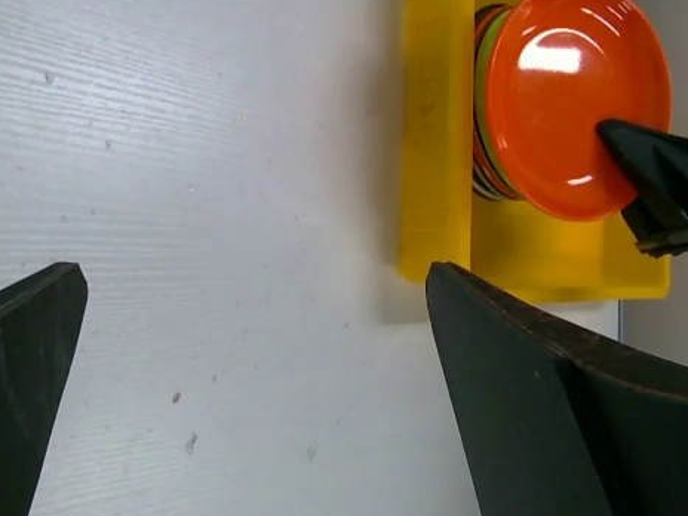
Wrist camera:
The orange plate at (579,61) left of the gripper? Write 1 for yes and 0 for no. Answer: 0
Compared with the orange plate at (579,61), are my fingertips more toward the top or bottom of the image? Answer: Bottom.
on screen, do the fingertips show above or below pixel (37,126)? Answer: Below.
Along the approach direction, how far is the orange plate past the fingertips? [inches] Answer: 9.3 in.
